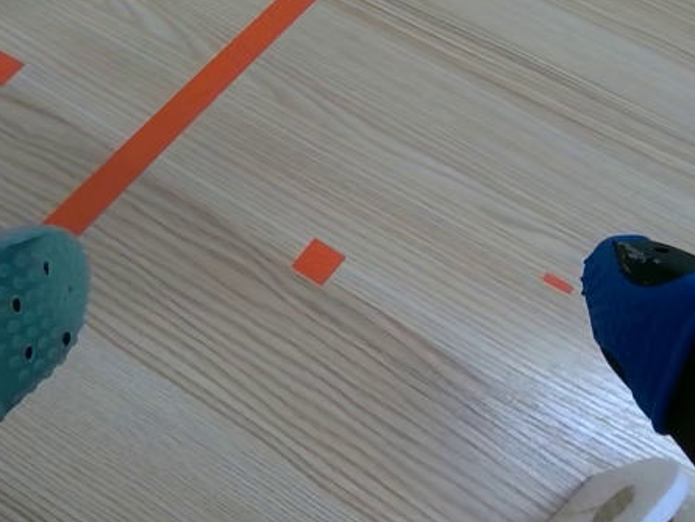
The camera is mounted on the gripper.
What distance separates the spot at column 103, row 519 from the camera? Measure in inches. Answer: Close to 10.1 in.
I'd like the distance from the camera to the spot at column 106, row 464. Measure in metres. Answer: Looks like 0.265 m.
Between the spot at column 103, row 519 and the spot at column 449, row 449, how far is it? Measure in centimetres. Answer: I'd say 14.5 cm.
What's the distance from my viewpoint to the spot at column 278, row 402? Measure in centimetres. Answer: The spot at column 278, row 402 sits about 27.7 cm away.
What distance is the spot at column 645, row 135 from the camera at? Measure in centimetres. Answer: 34.5 cm or so.
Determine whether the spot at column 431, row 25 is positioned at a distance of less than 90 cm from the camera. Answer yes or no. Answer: Yes
